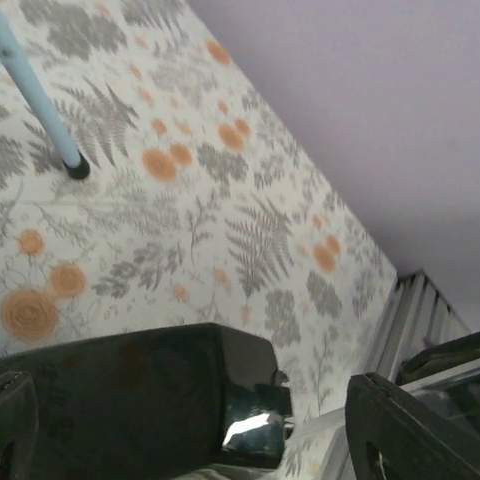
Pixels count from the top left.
Operator: Which direction and how far sideways to align the fingertips with the stand leg at pixel (75, 164), in centimeters?
Robot: 9.4 to the left
Operator: Estimate depth: the stand leg at pixel (75, 164). Measure in centimeters. Digits only.
Robot: 35.1
